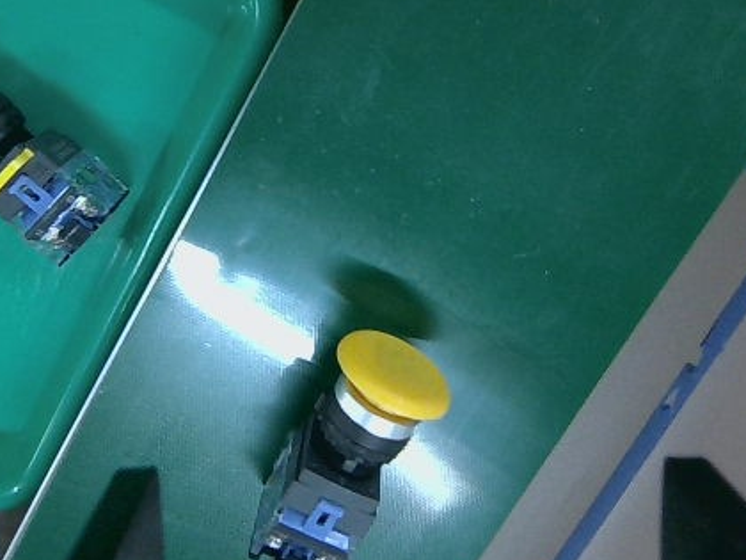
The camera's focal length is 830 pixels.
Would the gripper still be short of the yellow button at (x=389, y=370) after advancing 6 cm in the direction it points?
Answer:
Yes
